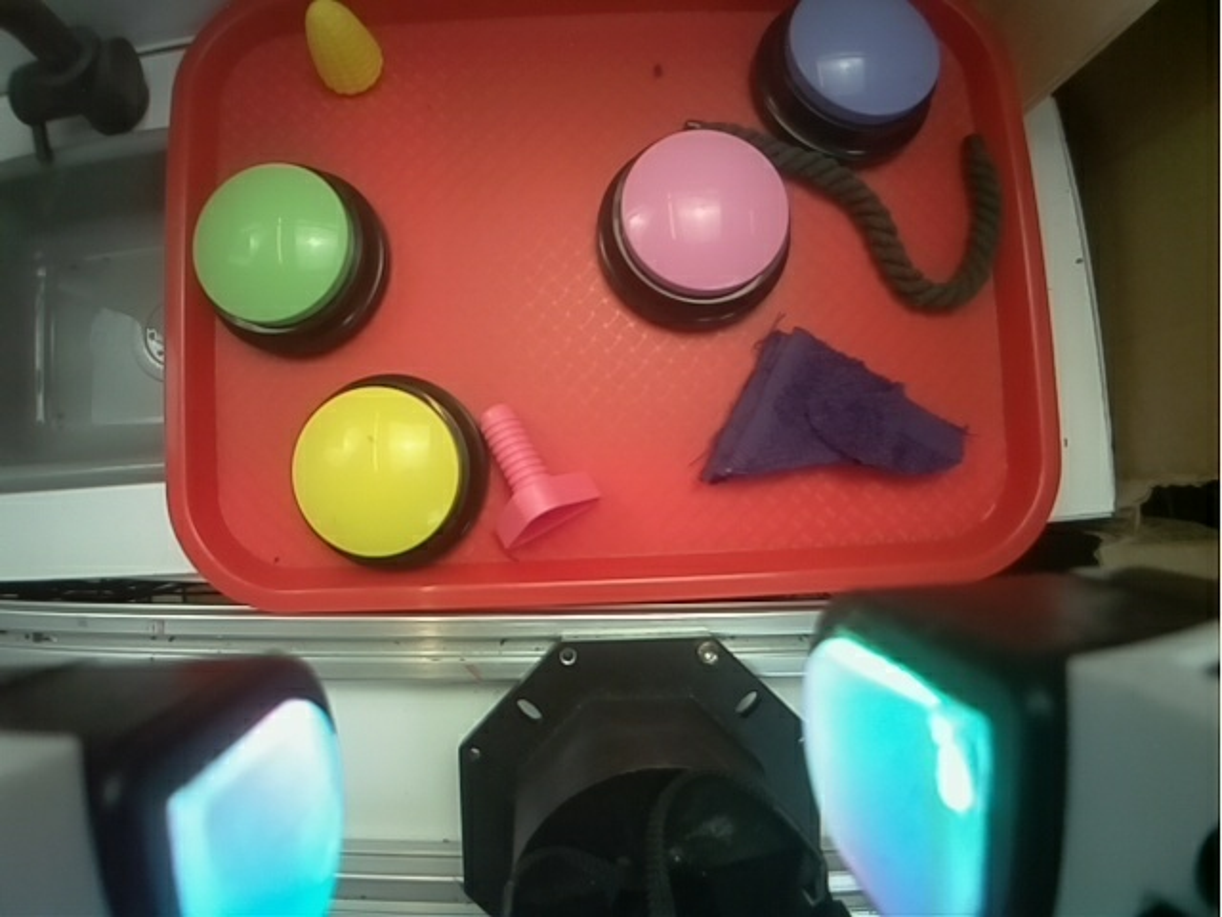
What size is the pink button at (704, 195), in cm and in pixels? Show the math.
True span ≈ 7.3 cm
Opposite edges: (704, 130), (704, 297)
Span in the image = 297 − 130 = 167 px
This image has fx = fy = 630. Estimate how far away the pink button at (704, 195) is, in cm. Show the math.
Distance = focal length × true span ÷ span in the image = 630 × 7.3 ÷ 167 = 27.5 cm
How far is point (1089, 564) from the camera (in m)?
0.307
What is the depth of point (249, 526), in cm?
29.1
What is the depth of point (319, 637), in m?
0.286
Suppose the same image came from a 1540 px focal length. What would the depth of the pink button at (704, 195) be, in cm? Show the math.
Distance = focal length × true span ÷ span in the image = 1540 × 7.3 ÷ 167 = 67.3 cm
